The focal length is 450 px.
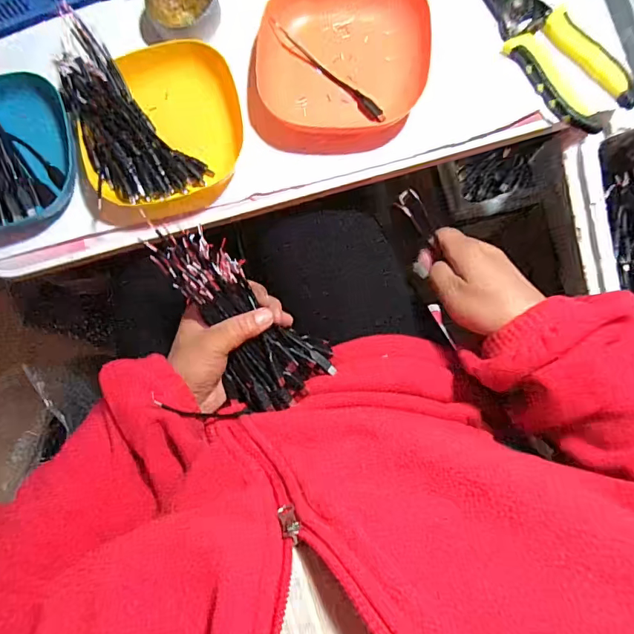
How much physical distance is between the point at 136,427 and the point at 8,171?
27.5 cm

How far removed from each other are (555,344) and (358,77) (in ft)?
0.89

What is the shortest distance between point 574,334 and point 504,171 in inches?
23.16

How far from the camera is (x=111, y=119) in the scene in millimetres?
377

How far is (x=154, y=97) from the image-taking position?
40.7cm

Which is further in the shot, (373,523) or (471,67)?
(471,67)

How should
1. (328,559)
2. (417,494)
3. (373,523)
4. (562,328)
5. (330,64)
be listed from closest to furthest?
(328,559)
(373,523)
(417,494)
(562,328)
(330,64)

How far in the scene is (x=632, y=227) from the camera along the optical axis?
50.9 centimetres

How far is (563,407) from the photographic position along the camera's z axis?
0.32 meters

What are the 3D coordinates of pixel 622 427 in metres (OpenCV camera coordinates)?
(0.198, 0.075, 0.320)

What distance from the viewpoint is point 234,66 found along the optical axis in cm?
41.4

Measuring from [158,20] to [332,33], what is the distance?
6.31 inches

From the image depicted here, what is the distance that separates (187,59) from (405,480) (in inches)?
15.45

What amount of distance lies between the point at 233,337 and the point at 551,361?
22.8cm

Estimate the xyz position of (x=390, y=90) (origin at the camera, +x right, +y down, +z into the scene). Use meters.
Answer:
(0.058, -0.189, 0.404)

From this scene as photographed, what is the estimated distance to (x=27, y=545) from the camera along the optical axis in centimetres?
26.2

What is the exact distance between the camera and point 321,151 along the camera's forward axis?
405mm

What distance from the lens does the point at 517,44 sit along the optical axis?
41.0 centimetres

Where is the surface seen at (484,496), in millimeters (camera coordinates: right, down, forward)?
(86, 96, 244)

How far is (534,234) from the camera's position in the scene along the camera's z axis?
667mm

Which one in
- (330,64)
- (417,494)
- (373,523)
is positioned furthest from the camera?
(330,64)

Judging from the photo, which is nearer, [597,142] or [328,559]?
[328,559]
